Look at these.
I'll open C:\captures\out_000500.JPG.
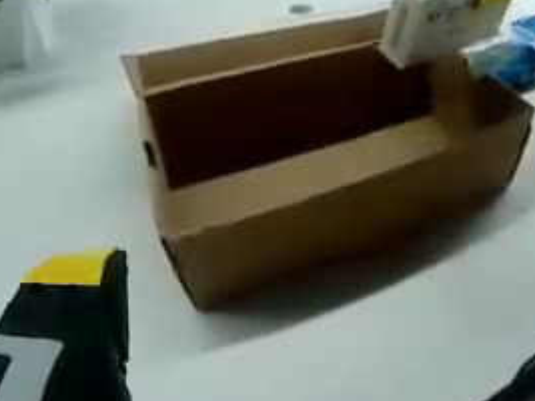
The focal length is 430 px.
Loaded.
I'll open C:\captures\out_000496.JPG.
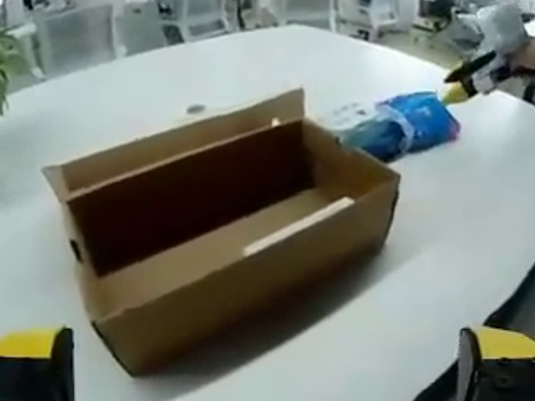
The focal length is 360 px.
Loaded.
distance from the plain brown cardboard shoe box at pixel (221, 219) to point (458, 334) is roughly 283 mm
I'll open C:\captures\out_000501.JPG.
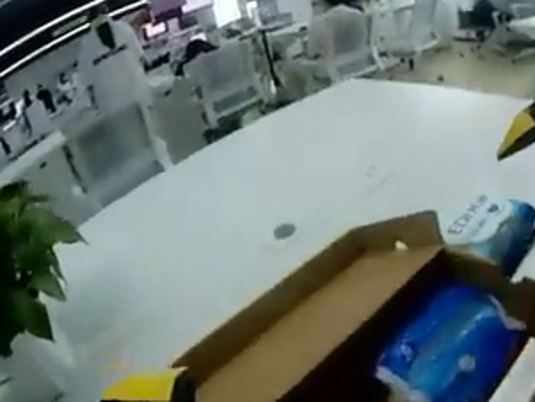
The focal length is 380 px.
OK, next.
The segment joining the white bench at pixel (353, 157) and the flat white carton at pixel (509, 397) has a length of 598 mm.
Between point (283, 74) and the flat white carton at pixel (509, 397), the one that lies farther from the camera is point (283, 74).
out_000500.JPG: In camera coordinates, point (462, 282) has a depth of 296 mm.
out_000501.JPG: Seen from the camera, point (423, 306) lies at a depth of 332 mm.
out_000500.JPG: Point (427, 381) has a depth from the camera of 251 mm.
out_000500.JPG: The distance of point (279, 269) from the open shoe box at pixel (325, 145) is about 163 mm.
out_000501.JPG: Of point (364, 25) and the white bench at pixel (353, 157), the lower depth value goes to the white bench at pixel (353, 157).
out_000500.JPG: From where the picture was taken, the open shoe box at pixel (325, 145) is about 414 mm away.
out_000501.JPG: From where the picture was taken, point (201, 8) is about 3193 mm away.
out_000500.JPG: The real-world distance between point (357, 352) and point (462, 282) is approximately 96 mm.
